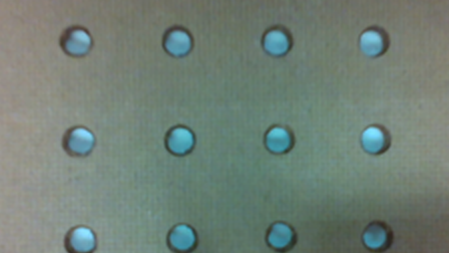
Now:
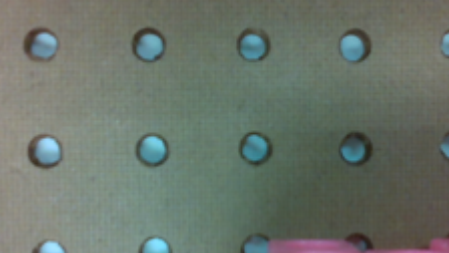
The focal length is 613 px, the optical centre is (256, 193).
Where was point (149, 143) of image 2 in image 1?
[179, 231]
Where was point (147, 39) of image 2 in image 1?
[178, 133]
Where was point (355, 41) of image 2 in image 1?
[375, 134]
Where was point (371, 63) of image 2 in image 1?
[391, 155]
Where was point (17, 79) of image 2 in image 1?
[54, 173]
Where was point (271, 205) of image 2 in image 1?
out of view
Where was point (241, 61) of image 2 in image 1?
[267, 154]
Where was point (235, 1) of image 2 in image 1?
[262, 97]
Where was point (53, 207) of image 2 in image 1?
out of view
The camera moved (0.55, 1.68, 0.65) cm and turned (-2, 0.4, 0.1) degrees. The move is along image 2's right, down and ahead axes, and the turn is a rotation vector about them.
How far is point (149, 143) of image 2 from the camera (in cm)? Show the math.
Match in image 1: (179, 231)
Lens distortion: small
Corrected for the turn = (179, 231) rotated by (2, -0.4, -0.1) degrees = (175, 210)
Shift in y = 210 − 143 = 67 px
Pixels from centre = 210 − 193 = 17 px
Depth = (focal length × move down − pixels from centre × move ahead) ÷ shift = (613 × 1.68 − 17 × 0.65) ÷ 67 = (1029.84 − 11.05) ÷ 67 = 1018.79 ÷ 67 = 15.2 cm
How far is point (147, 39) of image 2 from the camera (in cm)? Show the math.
Match in image 1: (178, 133)
Lens distortion: small
Corrected for the turn = (178, 133) rotated by (2, -0.4, -0.1) degrees = (173, 111)
Shift in y = 111 − 39 = 72 px
Pixels from centre = 111 − 193 = -82 px
Depth = (focal length × move down − pixels from centre × move ahead) ÷ shift = (613 × 1.68 − (-82) × 0.65) ÷ 72 = (1029.84 − (-53.3)) ÷ 72 = 1083.14 ÷ 72 = 15.0 cm
